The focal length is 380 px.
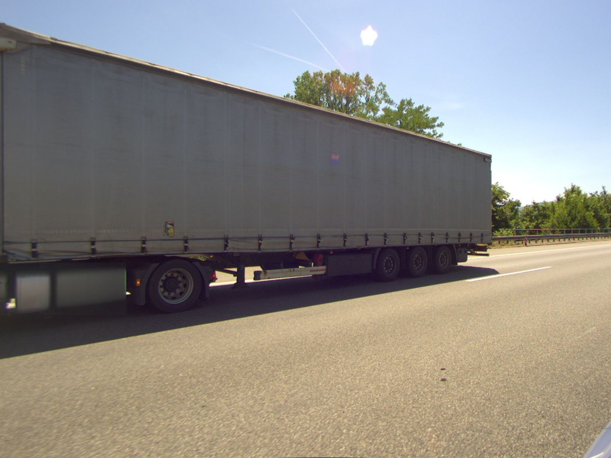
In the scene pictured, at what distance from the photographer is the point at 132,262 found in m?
7.01

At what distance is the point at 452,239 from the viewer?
38.5 feet

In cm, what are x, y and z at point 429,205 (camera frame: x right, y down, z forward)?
(369, -66, 1107)

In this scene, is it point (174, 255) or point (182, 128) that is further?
point (174, 255)

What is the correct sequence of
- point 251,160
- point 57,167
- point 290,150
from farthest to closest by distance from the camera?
point 290,150
point 251,160
point 57,167

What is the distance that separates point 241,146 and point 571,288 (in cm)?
801

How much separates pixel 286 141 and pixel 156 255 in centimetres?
339

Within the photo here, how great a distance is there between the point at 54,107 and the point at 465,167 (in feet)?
36.5

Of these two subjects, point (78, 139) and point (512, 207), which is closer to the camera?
point (78, 139)

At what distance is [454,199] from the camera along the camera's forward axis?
1189 cm

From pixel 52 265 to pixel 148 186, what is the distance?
1791 mm

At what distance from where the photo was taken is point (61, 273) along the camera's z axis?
6.24m

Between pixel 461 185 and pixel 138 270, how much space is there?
991 cm

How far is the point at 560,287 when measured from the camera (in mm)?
8522

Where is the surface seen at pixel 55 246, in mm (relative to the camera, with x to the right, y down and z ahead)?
(-3622, 247, 5714)

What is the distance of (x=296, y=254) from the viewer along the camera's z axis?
8864mm

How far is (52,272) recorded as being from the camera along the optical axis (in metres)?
5.67

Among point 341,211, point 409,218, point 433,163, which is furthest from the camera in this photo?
point 433,163

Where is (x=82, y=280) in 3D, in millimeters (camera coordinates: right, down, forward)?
(-3329, 740, 5871)

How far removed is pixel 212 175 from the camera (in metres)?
7.00

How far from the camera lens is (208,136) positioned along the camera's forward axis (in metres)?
6.95

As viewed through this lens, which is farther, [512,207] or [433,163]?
[512,207]

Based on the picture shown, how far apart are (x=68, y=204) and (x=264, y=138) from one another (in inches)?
140
